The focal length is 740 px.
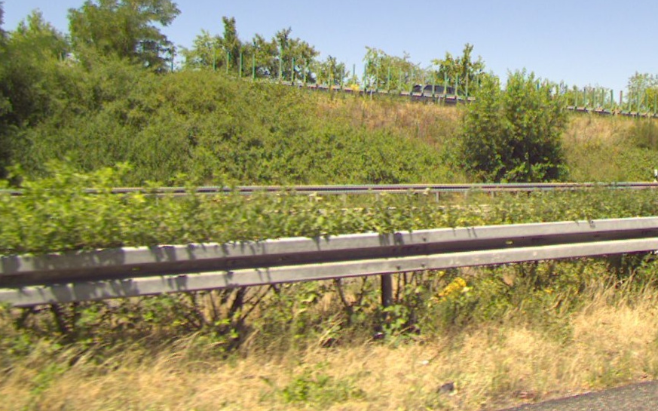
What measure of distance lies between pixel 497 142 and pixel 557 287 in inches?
1049

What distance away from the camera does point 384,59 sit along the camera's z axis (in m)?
47.5

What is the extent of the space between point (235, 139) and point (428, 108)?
11.2 m

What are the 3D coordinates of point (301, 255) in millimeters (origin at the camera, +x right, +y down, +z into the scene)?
(-180, 336, 5378)

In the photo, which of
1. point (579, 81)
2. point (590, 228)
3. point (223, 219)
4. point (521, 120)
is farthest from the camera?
point (579, 81)

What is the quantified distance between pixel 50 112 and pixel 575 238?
23.0 meters

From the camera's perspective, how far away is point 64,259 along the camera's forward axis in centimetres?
467

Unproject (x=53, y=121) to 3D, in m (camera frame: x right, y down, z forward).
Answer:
(-9.87, -2.98, 27.71)

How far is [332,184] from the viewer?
87.9 ft

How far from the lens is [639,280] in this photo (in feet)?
22.4

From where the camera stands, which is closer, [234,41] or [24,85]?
[24,85]

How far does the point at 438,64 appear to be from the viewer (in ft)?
166

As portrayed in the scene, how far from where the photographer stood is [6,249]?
15.6 feet

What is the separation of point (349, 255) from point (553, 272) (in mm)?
2001

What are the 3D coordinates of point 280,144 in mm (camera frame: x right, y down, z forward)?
(-1915, -2399, 30193)

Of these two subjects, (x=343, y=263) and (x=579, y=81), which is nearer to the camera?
(x=343, y=263)

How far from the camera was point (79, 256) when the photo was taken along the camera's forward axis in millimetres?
4700

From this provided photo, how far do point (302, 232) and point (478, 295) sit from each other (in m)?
1.44

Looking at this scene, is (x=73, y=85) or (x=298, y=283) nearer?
(x=298, y=283)

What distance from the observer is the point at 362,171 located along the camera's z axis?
101 ft

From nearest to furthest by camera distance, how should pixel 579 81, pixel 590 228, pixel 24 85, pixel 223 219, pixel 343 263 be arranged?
pixel 223 219
pixel 343 263
pixel 590 228
pixel 24 85
pixel 579 81

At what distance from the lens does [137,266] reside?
4911 mm

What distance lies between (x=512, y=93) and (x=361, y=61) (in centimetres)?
1685
